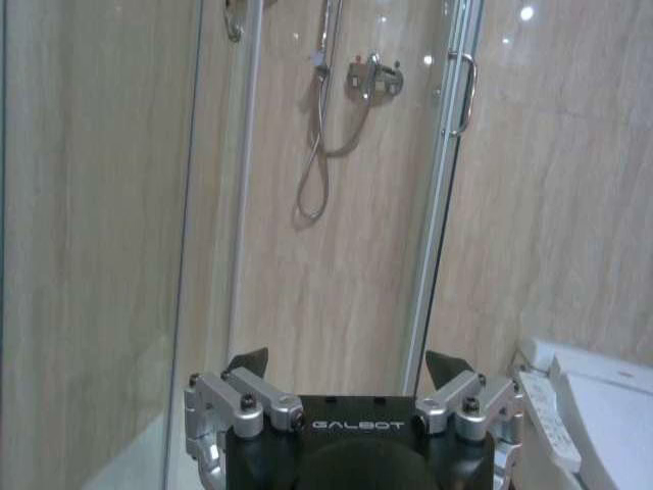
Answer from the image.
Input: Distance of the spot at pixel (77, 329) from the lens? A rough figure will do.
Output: 78 cm.
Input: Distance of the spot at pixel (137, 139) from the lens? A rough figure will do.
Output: 79 cm.
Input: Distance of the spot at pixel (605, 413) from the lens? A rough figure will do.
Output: 90 cm.
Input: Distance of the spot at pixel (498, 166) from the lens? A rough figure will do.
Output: 125 cm.
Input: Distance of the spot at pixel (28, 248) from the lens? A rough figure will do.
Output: 64 cm.
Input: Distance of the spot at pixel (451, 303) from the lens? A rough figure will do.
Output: 131 cm.
